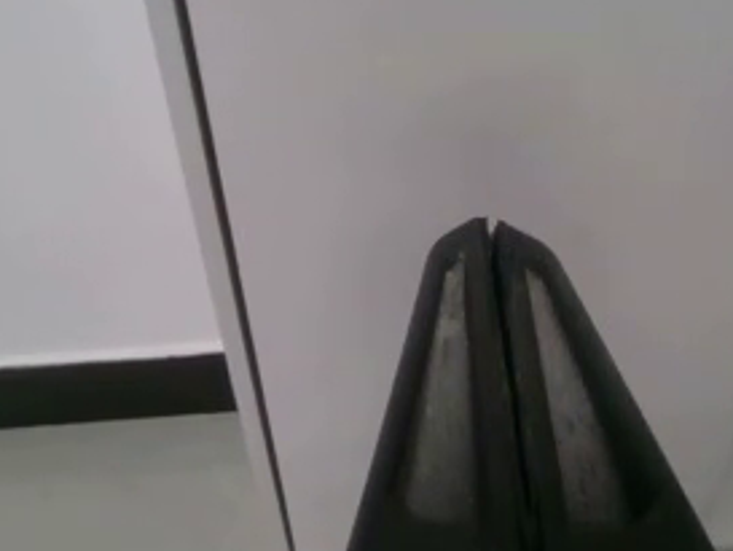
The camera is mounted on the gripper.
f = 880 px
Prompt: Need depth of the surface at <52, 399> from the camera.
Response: 74.8 cm

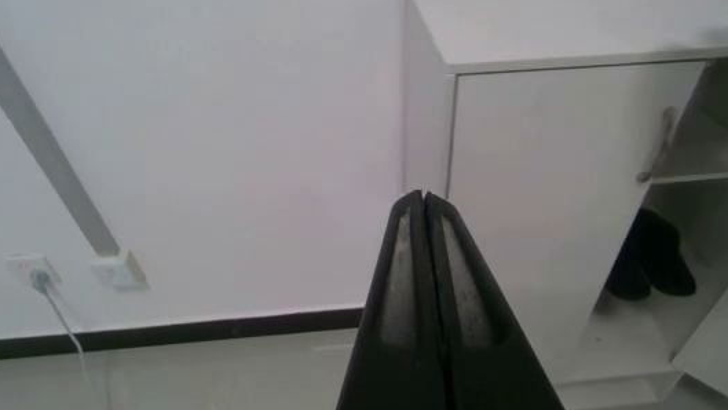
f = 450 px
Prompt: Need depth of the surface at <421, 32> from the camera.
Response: 48.1 cm

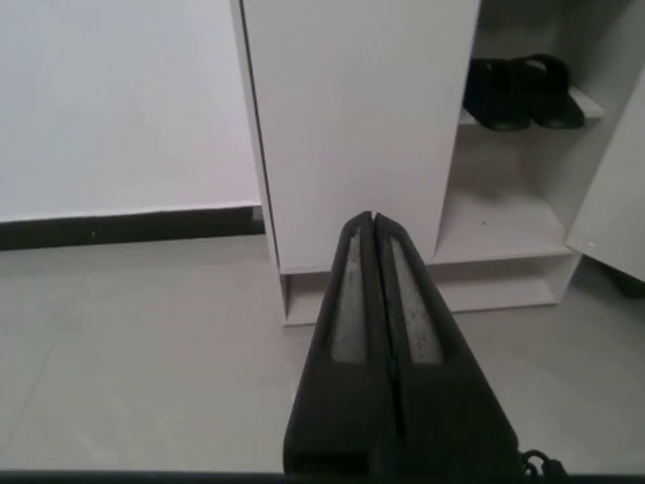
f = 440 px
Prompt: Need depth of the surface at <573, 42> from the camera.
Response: 66.2 cm

